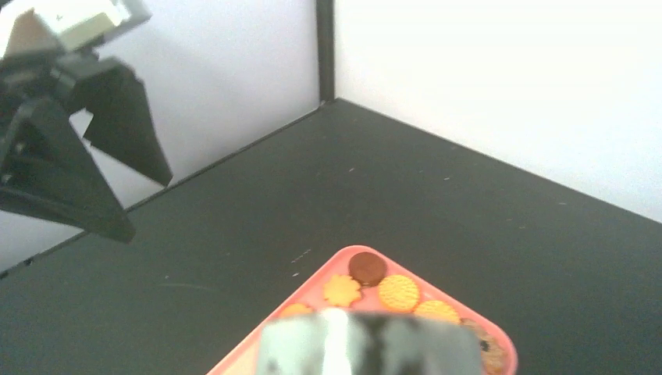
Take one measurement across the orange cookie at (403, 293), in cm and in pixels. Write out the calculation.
Physical size ≈ 4.6 cm
Opposite edges: (378, 293), (419, 293)
Apparent size = 419 - 378 = 41 px
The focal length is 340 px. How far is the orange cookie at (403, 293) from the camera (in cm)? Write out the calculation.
Distance = focal length · physical size / apparent size = 340 · 4.6 / 41 = 38.1 cm
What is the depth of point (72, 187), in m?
0.193
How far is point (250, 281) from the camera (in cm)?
41.4
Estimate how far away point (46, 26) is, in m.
0.175
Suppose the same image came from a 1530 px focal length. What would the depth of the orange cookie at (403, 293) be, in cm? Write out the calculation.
Distance = focal length · physical size / apparent size = 1530 · 4.6 / 41 = 171.7 cm
